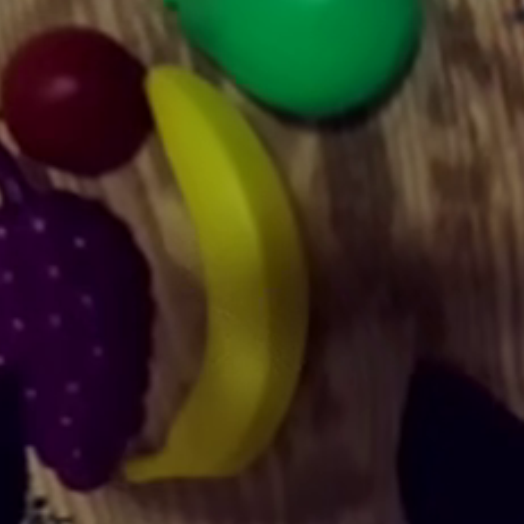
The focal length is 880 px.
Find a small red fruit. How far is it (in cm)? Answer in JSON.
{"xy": [75, 100], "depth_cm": 29.2}
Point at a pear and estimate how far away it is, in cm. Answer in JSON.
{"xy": [300, 5], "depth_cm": 24.9}
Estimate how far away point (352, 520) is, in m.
0.316
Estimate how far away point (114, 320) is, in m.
0.299
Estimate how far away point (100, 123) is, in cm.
29.9
